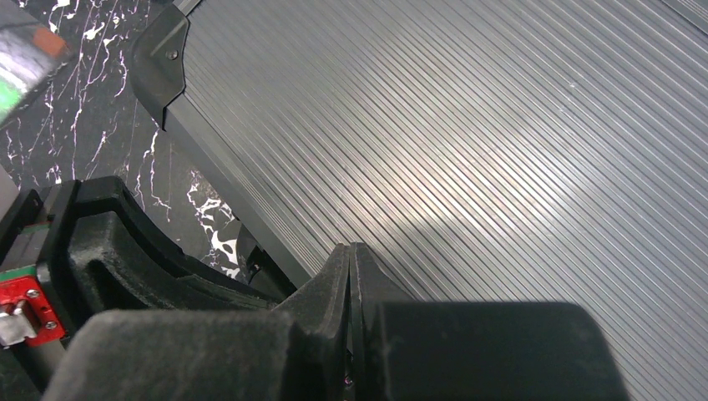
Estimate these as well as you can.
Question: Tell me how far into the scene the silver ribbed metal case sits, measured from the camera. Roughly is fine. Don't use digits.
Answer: Six inches.

